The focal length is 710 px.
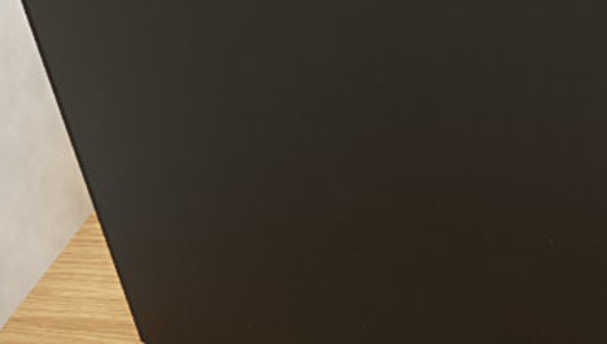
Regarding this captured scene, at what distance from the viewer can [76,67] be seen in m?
0.47

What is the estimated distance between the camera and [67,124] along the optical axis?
0.52 meters

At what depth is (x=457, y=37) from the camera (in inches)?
10.40

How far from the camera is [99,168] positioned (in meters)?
0.52

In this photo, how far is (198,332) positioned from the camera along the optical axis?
1.776ft

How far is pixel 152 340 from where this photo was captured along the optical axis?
61.3 cm
